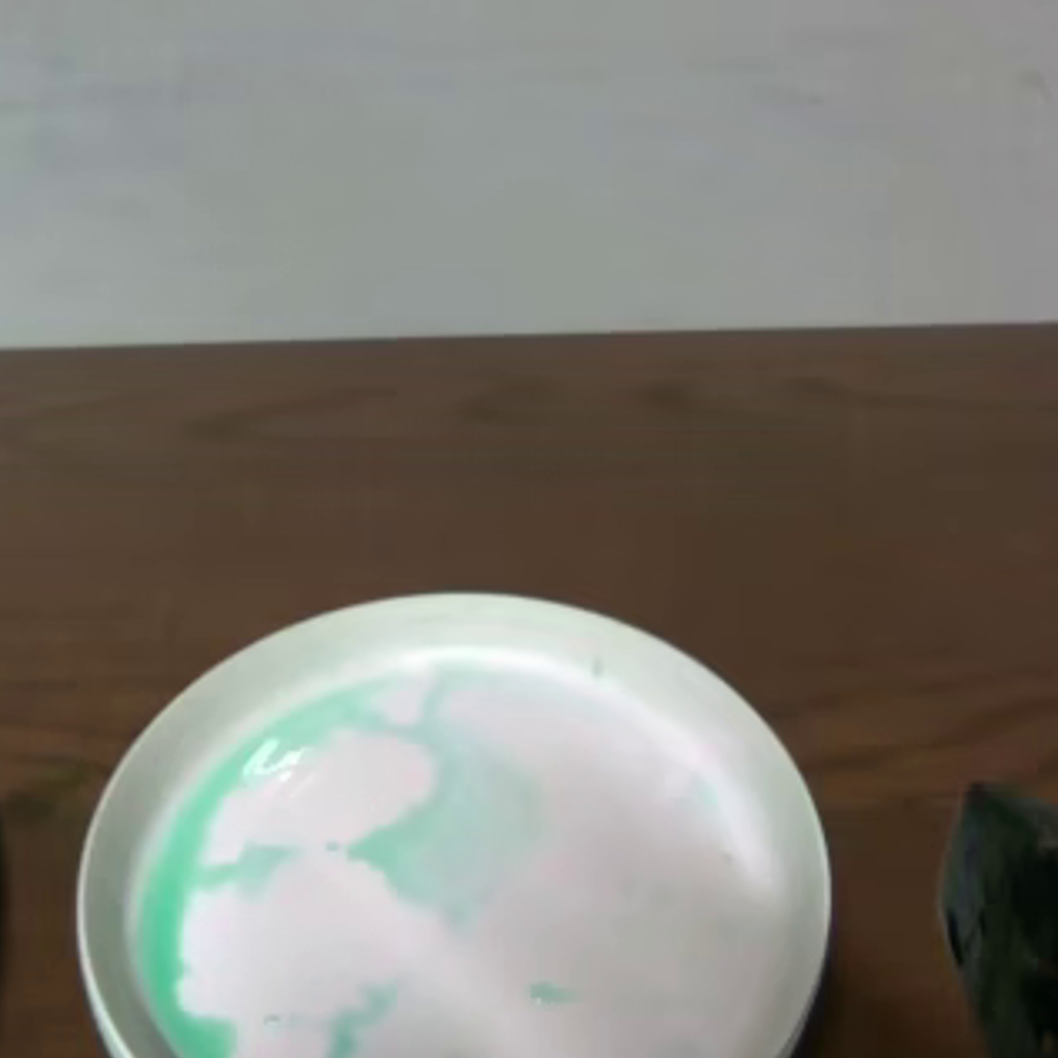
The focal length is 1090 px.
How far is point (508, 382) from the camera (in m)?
0.565
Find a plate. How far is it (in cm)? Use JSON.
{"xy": [465, 729], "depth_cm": 33.0}
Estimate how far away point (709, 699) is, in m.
0.307
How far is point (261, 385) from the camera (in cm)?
57.9
